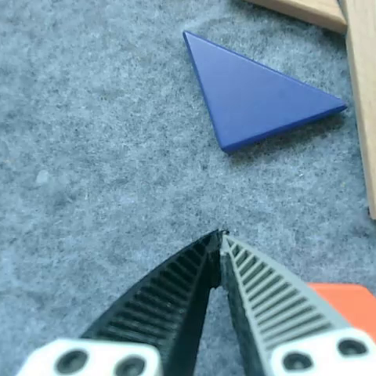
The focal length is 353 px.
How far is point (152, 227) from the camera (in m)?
0.136
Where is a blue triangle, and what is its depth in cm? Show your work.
Position in the image: (257, 97)
Edge pixels: (228, 152), (265, 67)
Span in the image = √((265 − 228)² + (152 − 67)²) = 93 px
True span ≈ 3.3 cm
Distance = focal length × true span / span in the image = 353 × 3.3 / 93 = 12.5 cm
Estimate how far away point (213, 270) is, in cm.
11.3
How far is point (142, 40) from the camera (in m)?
0.141
